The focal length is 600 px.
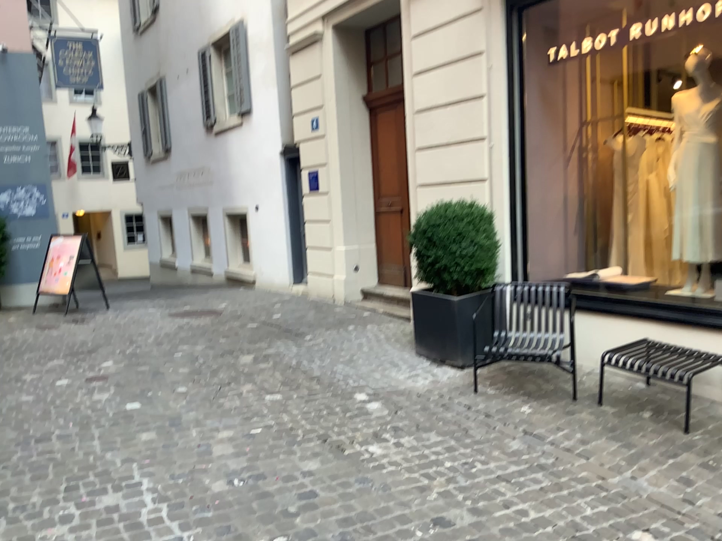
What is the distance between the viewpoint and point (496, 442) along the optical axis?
12.5ft

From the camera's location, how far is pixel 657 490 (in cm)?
318

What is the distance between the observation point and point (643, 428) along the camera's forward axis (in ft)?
13.0

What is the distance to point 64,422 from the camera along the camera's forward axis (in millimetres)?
4055

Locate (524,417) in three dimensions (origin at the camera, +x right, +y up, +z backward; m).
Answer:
(1.20, -1.04, -4.25)

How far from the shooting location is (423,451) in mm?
3678

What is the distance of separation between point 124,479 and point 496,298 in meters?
3.08

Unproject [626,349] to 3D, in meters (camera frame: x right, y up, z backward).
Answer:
(2.03, -0.59, -4.49)

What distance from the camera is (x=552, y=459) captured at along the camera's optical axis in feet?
11.7

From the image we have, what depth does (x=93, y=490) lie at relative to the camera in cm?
305

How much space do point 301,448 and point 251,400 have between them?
104 cm

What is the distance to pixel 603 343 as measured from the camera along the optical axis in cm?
495

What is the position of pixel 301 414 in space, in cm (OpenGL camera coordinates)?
(-38, -103, -431)

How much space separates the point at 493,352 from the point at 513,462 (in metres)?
1.49

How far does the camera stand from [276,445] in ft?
12.2
